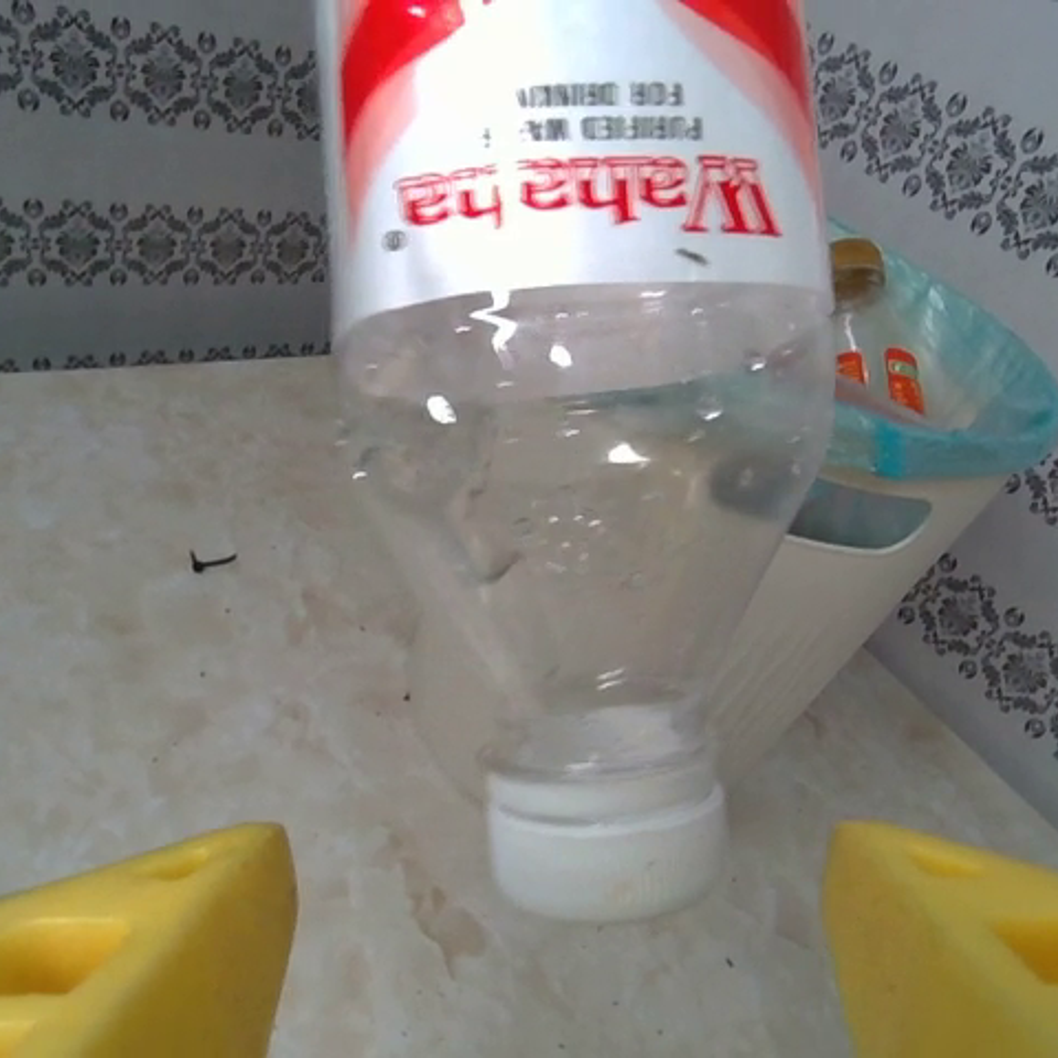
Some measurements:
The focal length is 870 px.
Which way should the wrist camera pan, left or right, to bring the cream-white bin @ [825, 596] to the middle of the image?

right

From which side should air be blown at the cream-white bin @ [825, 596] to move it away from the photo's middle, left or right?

left

